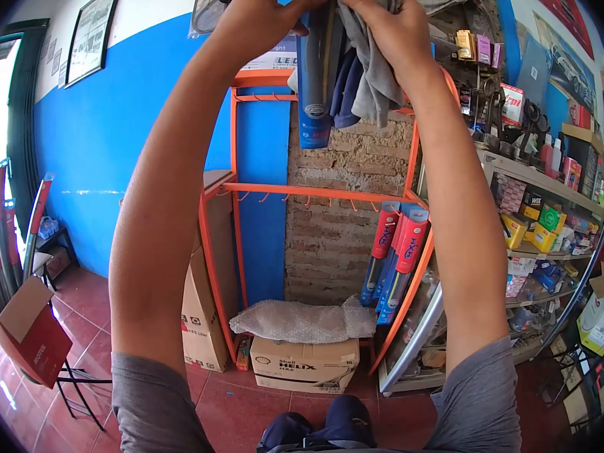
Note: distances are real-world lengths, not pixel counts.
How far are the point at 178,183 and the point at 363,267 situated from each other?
1.00 m

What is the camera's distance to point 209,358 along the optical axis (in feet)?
2.95

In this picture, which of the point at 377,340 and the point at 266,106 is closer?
the point at 266,106

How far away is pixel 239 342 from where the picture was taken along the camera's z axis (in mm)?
1061

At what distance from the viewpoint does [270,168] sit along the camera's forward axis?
2.810ft

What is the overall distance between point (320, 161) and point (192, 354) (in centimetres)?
105.0

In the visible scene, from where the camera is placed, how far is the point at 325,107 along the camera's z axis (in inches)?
14.54

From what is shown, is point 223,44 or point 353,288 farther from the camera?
point 353,288

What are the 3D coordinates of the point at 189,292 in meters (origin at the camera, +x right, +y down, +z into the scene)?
(-0.368, 0.216, 0.675)

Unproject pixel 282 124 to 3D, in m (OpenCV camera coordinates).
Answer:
(-0.072, -0.368, 0.777)

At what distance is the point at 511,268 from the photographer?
0.58 m

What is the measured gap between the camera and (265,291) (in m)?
1.12

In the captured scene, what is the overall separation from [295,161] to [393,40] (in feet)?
2.37

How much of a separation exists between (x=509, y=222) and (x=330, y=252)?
74.5cm

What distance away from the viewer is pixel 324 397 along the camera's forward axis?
2.789 ft

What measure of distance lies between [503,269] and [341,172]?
29.13 inches

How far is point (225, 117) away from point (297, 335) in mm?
838

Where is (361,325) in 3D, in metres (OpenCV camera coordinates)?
(0.231, 0.385, 0.822)

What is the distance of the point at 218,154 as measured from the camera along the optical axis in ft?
2.78

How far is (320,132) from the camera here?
1.472 ft

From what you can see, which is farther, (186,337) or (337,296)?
(337,296)

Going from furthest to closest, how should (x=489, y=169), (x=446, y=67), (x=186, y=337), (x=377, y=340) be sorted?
(x=377, y=340) > (x=186, y=337) > (x=446, y=67) > (x=489, y=169)

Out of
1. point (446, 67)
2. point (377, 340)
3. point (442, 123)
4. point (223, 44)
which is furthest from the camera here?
point (377, 340)
